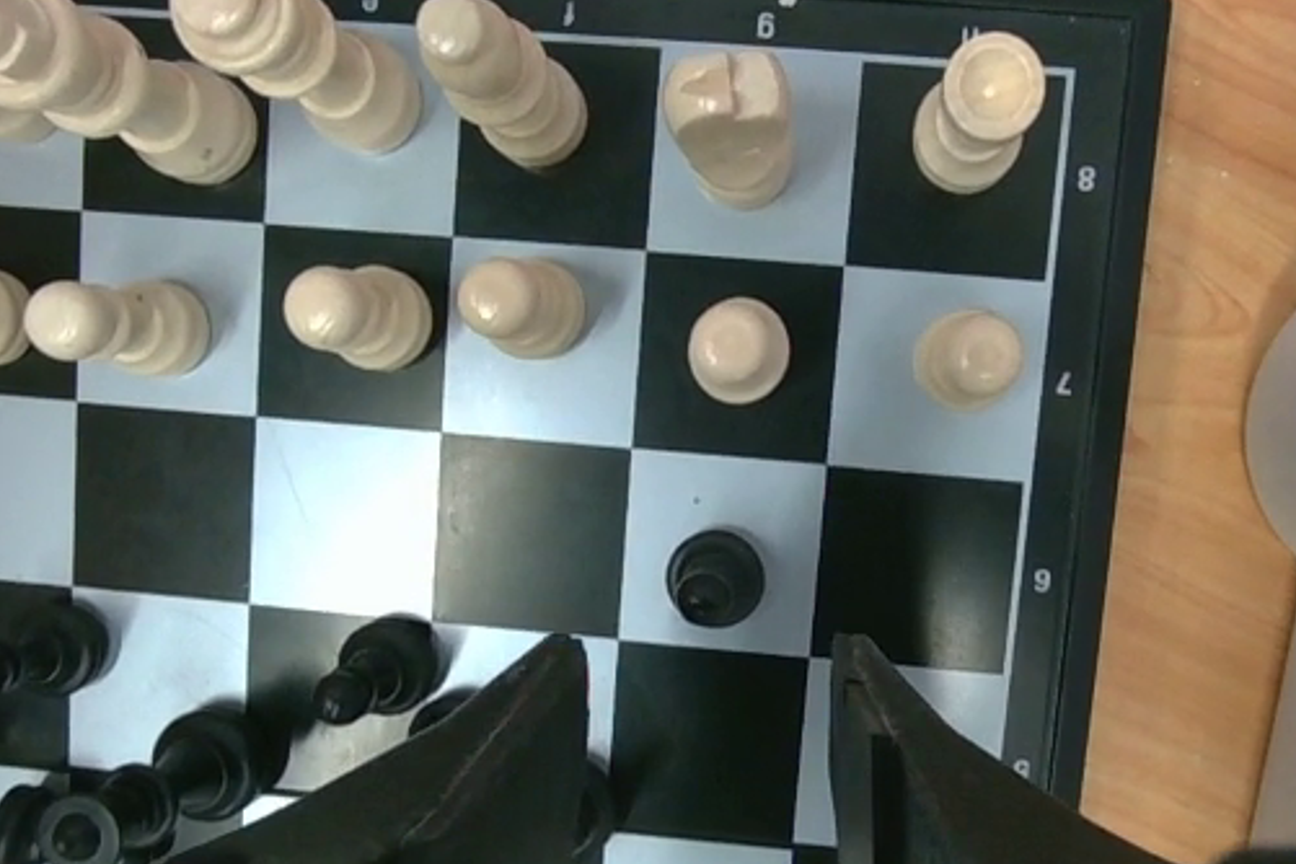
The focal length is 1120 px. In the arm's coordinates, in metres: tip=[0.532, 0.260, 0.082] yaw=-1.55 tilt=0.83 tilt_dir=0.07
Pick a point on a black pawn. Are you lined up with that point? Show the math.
Black pawn: pixel (717, 578)
Where the gripper would land if it went straight down: (724, 629)
Error right in the image ≈ -0.001 m
Error up in the image ≈ 0.008 m
Image right, in the arm's axes = (cos(yaw), sin(yaw)) = (cos(-1.55), sin(-1.55)) = (0.021, -1.000)
Image up, in the arm's axes = (-sin(yaw), cos(yaw)) = (1.000, 0.021)
Move = error right × image right + error up × image up = -0.001 × (0.021, -1.000) + 0.008 × (1.000, 0.021) = (0.008, 0.001) m
Target = tip + move = (0.532, 0.260) + (0.008, 0.001) = (0.540, 0.261) m
Distance to move = √(0.008² + 0.001²) = 0.008 m
Lined up (within 0.02 m)? 0.008 < 0.02, so yes
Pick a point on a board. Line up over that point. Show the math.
Board: pixel (262, 500)
Where the gripper would land if it went straight down: (724, 629)
Error right in the image ≈ -0.078 m
Error up in the image ≈ 0.021 m
Image right, in the arm's axes = (cos(yaw), sin(yaw)) = (cos(-1.55), sin(-1.55)) = (0.021, -1.000)
Image up, in the arm's axes = (-sin(yaw), cos(yaw)) = (1.000, 0.021)
Move = error right × image right + error up × image up = -0.078 × (0.021, -1.000) + 0.021 × (1.000, 0.021) = (0.019, 0.078) m
Target = tip + move = (0.532, 0.260) + (0.019, 0.078) = (0.551, 0.338) m
Distance to move = √(0.019² + 0.078²) = 0.080 m
Lined up already (within 0.02 m)? 0.080 ≥ 0.02, so no
